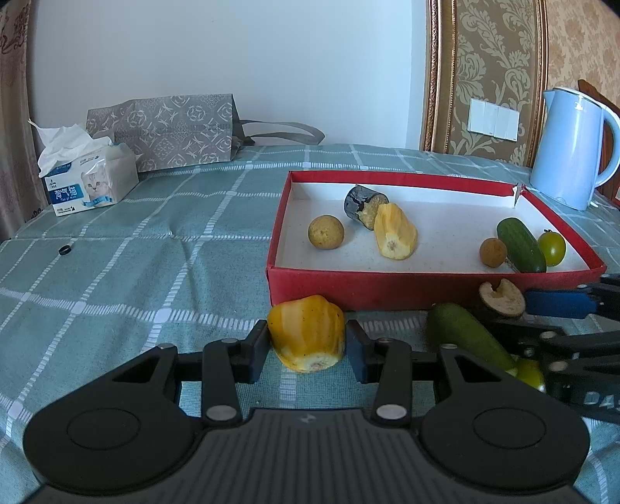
What distance is there between the tissue pack at (89, 175) and the small brown fruit at (493, 252)? [mm]
=> 483
Which is nearest the camera out of the grey patterned bag at (167, 128) and the dark green cucumber at (521, 244)?
=> dark green cucumber
What's the front-to-back distance from the small brown fruit at (493, 252) to the tissue pack at (89, 175), relative to the camera? [mm]
=> 89
